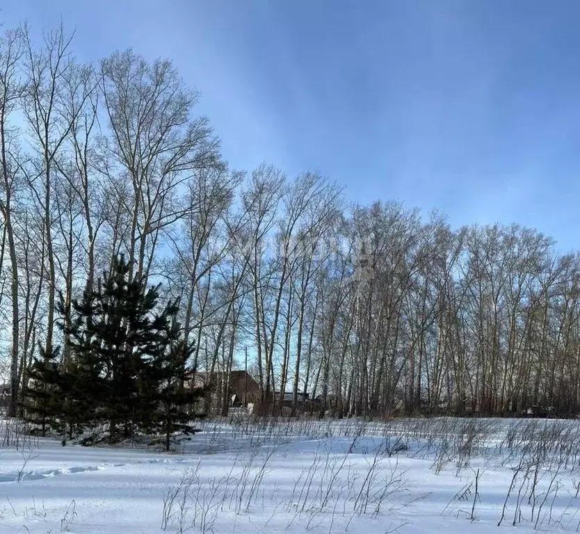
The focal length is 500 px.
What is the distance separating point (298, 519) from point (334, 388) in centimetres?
3590

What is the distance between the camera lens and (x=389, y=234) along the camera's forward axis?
99.6 feet

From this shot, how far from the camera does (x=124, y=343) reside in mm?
10336

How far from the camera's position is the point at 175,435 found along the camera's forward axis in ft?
33.7

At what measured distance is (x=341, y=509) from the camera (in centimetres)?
457

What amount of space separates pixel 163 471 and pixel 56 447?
3846 millimetres

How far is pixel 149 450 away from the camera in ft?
31.9

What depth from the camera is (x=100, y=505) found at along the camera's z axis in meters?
4.23

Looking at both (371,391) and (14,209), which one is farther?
(371,391)

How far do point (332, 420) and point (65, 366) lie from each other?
11967 millimetres

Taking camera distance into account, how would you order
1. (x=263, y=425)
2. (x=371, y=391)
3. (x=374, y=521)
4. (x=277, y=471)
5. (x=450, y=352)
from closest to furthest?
(x=374, y=521) < (x=277, y=471) < (x=263, y=425) < (x=371, y=391) < (x=450, y=352)

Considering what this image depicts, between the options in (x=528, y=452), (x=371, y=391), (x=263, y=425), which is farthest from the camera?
(x=371, y=391)

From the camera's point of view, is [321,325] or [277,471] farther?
[321,325]

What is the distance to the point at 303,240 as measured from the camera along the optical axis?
2906cm

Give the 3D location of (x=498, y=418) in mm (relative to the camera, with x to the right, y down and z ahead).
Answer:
(9340, 6814, 22609)

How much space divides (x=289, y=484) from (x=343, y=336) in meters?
26.4

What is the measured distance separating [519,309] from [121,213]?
2869 centimetres

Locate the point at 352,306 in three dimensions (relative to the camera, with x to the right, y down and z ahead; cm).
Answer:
(366, 235, 2969)

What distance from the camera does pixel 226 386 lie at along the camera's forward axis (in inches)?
1219

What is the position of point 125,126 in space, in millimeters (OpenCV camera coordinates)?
(-6560, -5589, 20109)

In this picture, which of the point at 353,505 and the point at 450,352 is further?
the point at 450,352

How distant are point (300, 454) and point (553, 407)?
25.6 meters

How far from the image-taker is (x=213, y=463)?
749 cm
